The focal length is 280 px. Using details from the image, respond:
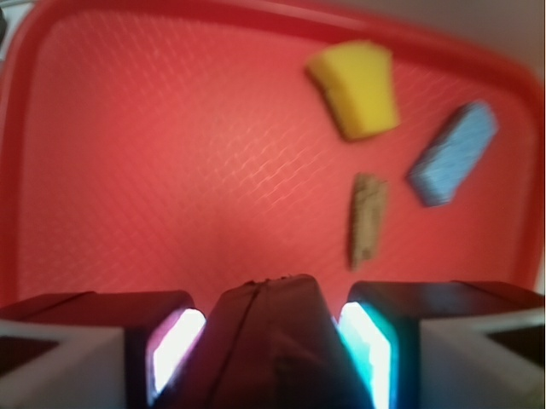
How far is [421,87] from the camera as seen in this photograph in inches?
7.77

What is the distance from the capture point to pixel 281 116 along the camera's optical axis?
0.192 metres

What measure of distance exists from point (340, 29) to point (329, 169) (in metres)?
0.094

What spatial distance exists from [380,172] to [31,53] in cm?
25.6

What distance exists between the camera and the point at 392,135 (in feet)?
0.652

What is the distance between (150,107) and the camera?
0.608 feet

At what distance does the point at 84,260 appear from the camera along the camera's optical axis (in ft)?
0.630

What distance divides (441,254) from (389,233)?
4.8 centimetres

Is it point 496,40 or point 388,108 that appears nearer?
point 388,108

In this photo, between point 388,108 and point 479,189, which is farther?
point 479,189

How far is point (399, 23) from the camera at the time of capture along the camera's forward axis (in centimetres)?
18.2

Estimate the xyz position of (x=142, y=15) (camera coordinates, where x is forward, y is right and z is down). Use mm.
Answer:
(179, -79, -130)

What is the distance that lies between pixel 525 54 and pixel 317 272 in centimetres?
26.0

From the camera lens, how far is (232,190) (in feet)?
0.638

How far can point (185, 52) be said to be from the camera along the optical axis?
0.184 meters

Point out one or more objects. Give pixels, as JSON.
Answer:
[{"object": "black box", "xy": [268, 350]}]

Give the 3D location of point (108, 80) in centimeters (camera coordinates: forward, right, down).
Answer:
(18.2, -10.1, -8.6)
